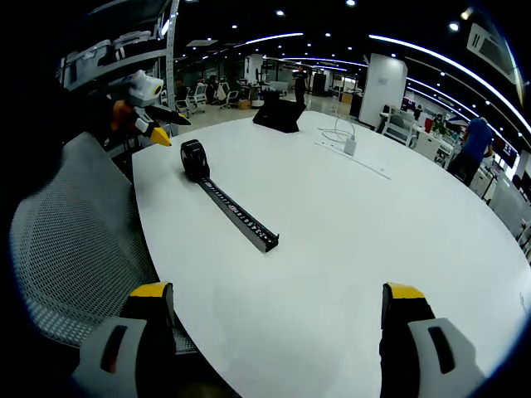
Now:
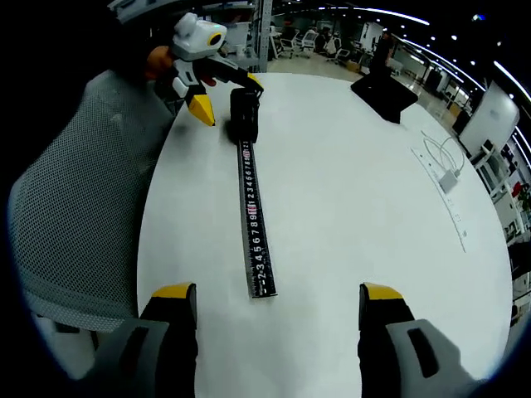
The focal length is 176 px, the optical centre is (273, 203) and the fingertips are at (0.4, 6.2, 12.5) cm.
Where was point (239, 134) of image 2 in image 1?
[196, 174]
